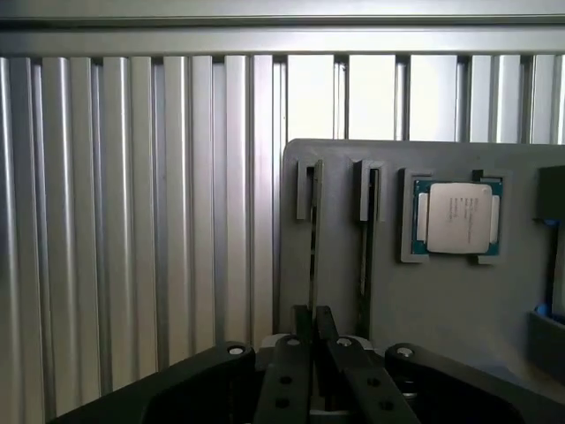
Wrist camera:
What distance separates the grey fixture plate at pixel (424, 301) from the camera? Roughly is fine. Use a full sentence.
Looking through the camera, the grey fixture plate at pixel (424, 301) is about 22 centimeters away.

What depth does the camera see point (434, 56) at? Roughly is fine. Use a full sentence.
The depth of point (434, 56) is 22 centimeters.

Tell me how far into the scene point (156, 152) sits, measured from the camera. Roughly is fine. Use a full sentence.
The range from the camera to point (156, 152) is 23 centimeters.

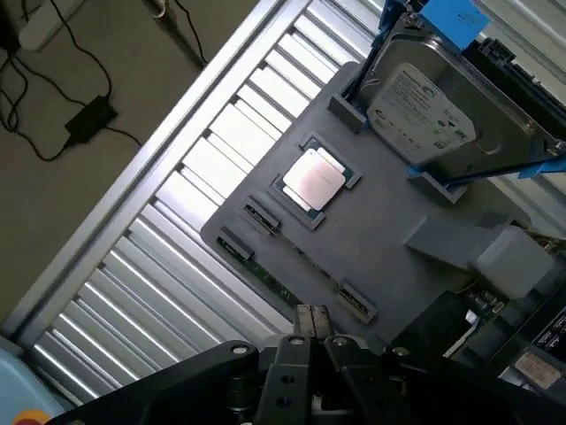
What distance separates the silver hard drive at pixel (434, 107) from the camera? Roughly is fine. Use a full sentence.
Looking through the camera, the silver hard drive at pixel (434, 107) is about 20 centimeters away.

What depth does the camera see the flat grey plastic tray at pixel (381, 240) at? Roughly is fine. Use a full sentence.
The depth of the flat grey plastic tray at pixel (381, 240) is 31 centimeters.

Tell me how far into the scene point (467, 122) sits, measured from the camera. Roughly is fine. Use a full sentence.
The range from the camera to point (467, 122) is 19 centimeters.

